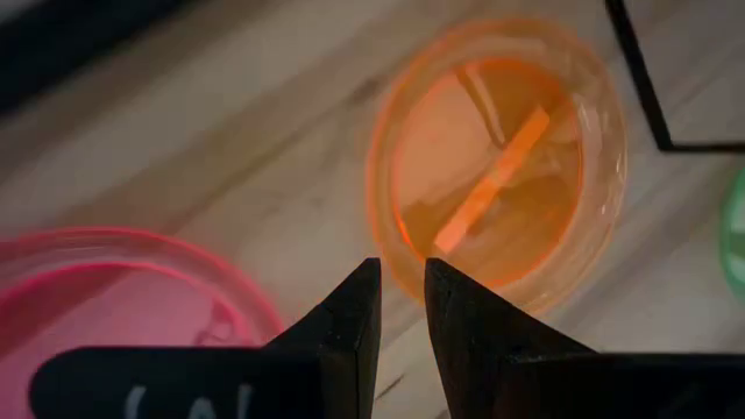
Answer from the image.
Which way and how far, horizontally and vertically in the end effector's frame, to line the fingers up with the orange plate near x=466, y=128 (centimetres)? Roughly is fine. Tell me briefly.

It's 4 cm right and 3 cm up.

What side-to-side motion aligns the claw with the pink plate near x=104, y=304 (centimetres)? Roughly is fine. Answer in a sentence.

The left/right displacement of the pink plate near x=104, y=304 relative to the tool tip is 12 cm left.

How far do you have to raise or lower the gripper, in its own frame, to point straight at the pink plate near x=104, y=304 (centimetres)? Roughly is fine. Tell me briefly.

It's 3 cm down in the gripper's frame.

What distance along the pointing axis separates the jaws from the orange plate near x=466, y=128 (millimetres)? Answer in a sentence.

Measured along the approach axis, the fingertips are short of the orange plate near x=466, y=128 by 98 mm.

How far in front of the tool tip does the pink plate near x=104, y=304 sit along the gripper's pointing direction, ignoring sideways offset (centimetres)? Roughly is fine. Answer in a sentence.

Counting only the direction the gripper points, the pink plate near x=104, y=304 is ahead of the jaw tips by 3 cm.

